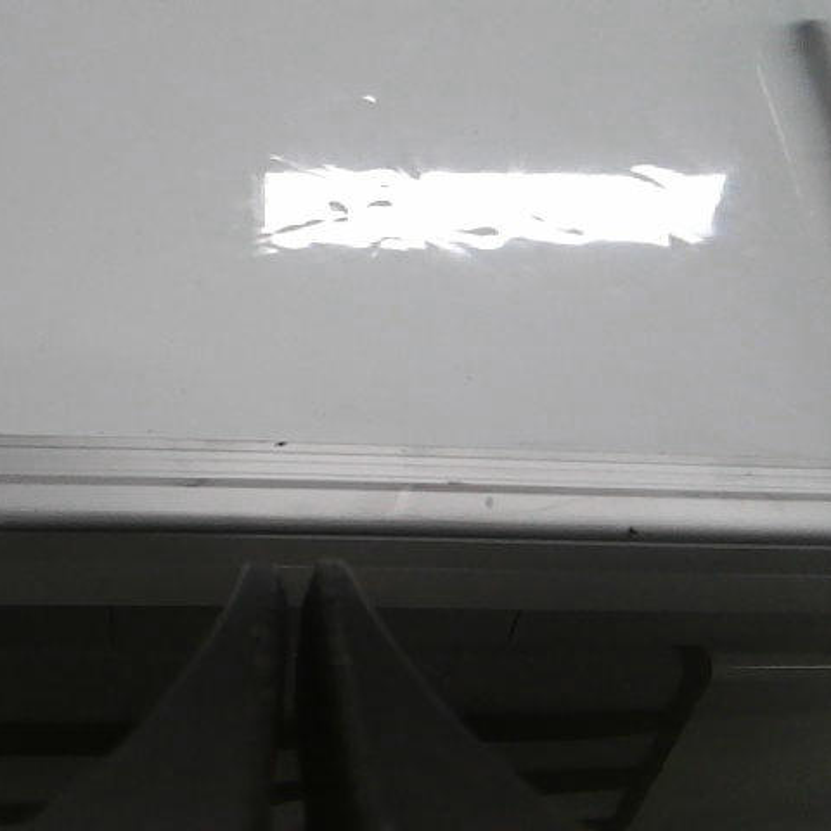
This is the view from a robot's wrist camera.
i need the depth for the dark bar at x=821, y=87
25.2 cm.
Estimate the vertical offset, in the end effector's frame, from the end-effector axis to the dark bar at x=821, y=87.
Up 6.4 cm.
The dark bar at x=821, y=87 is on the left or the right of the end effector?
Right.
